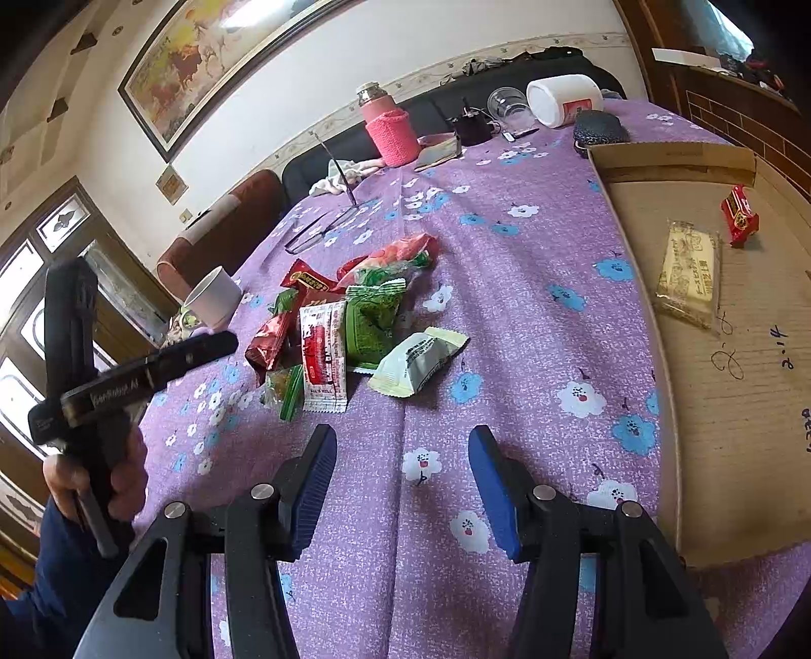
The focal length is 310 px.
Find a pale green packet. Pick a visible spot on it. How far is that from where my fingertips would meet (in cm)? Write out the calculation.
Where the fingertips would meet: at (403, 436), depth ≈ 12.9 cm
Pale green packet: at (417, 360), depth ≈ 16.2 cm
Forward = object depth - fingertip depth = 16.2 - 12.9 = 3.3 cm
Right of the fingertips ≈ 0.8 cm
Down from the fingertips ≈ -3.1 cm
Straight-line distance = √(forward² + right² + down²) = √(3.3² + 0.8² + (-3.1)²) = 4.6 cm
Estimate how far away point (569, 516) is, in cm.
6.3
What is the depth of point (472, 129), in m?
0.424
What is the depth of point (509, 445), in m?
0.127
